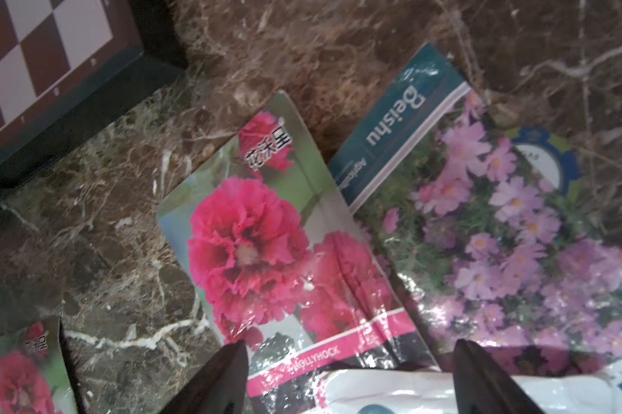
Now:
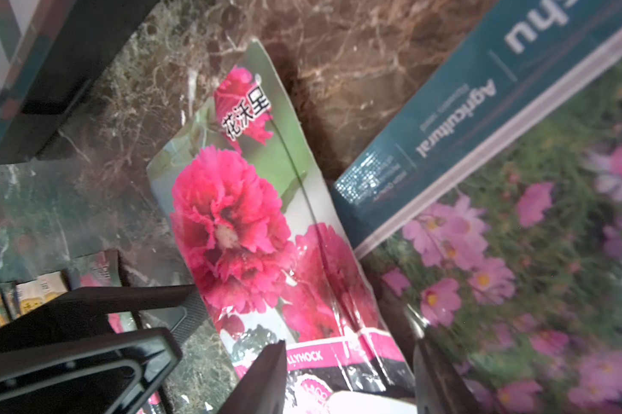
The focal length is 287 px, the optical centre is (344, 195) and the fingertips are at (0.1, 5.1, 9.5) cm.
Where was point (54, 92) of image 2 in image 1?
[16, 167]
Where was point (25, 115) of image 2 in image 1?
out of view
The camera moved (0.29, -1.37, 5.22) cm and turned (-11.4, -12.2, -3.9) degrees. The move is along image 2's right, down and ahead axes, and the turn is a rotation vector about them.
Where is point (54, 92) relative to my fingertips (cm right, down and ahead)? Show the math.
In image 1: (16, 167)
Lens distortion: small
With the camera's turn undone = (16, 167) rotated by (11.4, 12.2, 3.9) degrees = (125, 101)
Disparity in x = 125 - 54 = 71 px
Pixels from centre = 125 - 344 = -219 px
Depth = (focal length × move right - pixels from centre × move ahead) / disparity = (287 × 0.29 - (-219) × 5.22) / 71 = (83.23 - (-1143.18)) / 71 = 1226.41 / 71 = 17.3 cm
Right of the camera ≈ -17.5 cm
Down from the camera ≈ -5.8 cm
From the fingertips = (right, down, depth) - fingertips = (-17.5, -5.8, 17.3) - (0.1, 5.1, 9.5) = (-17.6, -10.9, 7.8) cm
If I closed now, would that point be between the fingertips? no
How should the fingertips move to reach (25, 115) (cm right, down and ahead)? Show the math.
In image 1: out of view, so can't triangulate
Depth by eye ≈ 18.1 cm
Right of the camera ≈ -20.2 cm
Down from the camera ≈ -4.7 cm
From the fingertips = (right, down, depth) - fingertips = (-20.2, -4.7, 18.1) - (0.1, 5.1, 9.5) = (-20.3, -9.8, 8.6) cm
If I closed now, would that point be between the fingertips? no
